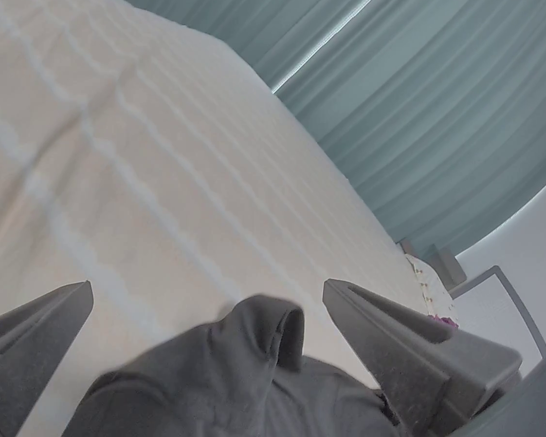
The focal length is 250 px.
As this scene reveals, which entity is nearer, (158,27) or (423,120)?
(158,27)

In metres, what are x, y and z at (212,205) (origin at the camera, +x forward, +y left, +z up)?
(0.263, 0.063, 0.013)

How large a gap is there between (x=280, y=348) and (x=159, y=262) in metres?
0.111

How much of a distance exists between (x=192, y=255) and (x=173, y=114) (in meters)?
0.196

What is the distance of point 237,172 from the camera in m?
0.345

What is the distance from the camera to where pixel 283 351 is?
0.625 ft

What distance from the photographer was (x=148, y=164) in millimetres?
211

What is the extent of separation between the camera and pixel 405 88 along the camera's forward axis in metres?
1.238

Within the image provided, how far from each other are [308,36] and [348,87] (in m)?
0.358

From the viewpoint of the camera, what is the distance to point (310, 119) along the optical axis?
1.396m

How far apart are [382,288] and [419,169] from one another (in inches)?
43.04

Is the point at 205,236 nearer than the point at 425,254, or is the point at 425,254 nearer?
the point at 205,236

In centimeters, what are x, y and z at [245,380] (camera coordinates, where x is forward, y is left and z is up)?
(15.6, 1.3, -10.6)

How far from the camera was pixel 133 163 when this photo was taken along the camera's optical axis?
0.640 ft

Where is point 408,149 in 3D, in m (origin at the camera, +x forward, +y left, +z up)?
(1.401, -0.801, 0.364)

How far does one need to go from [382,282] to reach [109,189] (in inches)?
27.20

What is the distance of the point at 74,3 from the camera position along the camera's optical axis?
0.709ft

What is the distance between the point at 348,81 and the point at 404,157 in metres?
0.546

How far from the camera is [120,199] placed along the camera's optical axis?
0.555 ft

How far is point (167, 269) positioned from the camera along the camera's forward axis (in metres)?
0.178

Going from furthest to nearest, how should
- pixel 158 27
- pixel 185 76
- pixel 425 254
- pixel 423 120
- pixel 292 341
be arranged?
pixel 425 254 → pixel 423 120 → pixel 158 27 → pixel 185 76 → pixel 292 341

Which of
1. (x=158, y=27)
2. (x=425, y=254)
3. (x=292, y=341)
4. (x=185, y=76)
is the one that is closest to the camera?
(x=292, y=341)
